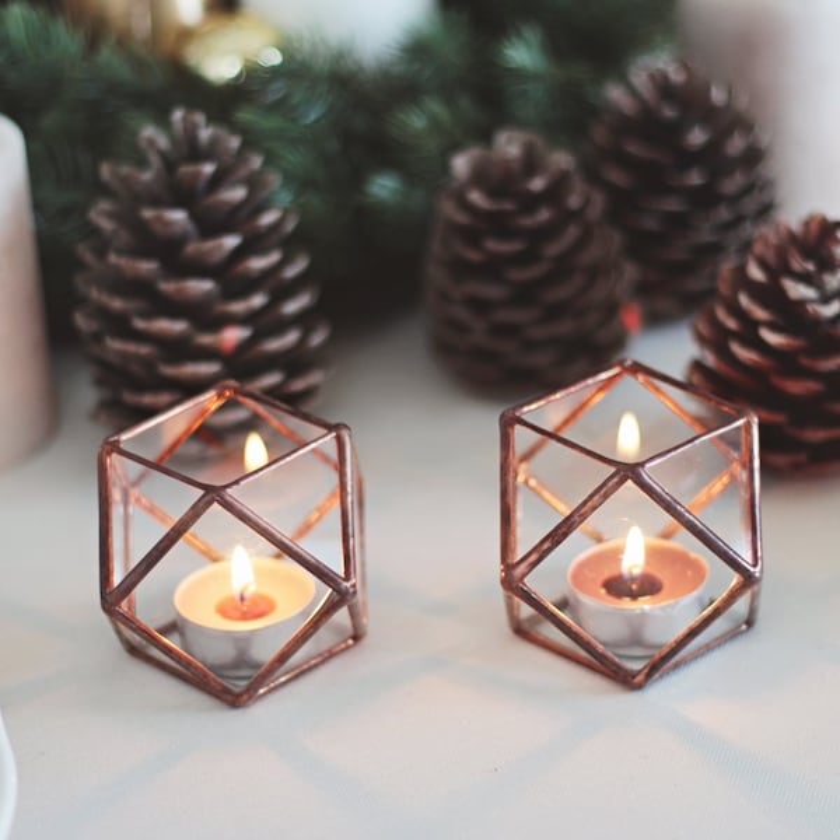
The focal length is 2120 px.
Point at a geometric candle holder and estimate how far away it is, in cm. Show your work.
Position in the image: (630, 521)
Edge pixels: (622, 361), (636, 686)
Size in the image = √((636 − 622)² + (686 − 361)²) = 325 px
True size ≈ 9.1 cm
Distance = focal length × true size / size in the image = 2120 × 9.1 / 325 = 59.4 cm
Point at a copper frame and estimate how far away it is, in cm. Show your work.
Position in the image: (592, 497)
Edge pixels: (618, 679), (637, 363)
Size in the image = √((637 − 618)² + (679 − 363)²) = 317 px
True size ≈ 8.6 cm
Distance = focal length × true size / size in the image = 2120 × 8.6 / 317 = 57.5 cm
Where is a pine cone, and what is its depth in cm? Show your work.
Position in the image: (195, 277)
Edge pixels: (178, 109), (217, 426)
Size in the image = √((217 − 178)² + (426 − 109)²) = 319 px
True size ≈ 10.2 cm
Distance = focal length × true size / size in the image = 2120 × 10.2 / 319 = 67.8 cm
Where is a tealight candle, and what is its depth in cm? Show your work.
Position in the image: (636, 592)
Edge pixels: (569, 602), (706, 580)
Size in the image = √((706 − 569)² + (602 − 580)²) = 139 px
True size ≈ 3.9 cm
Distance = focal length × true size / size in the image = 2120 × 3.9 / 139 = 59.5 cm
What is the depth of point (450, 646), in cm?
60.0
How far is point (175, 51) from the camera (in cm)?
76.3
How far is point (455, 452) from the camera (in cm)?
70.4
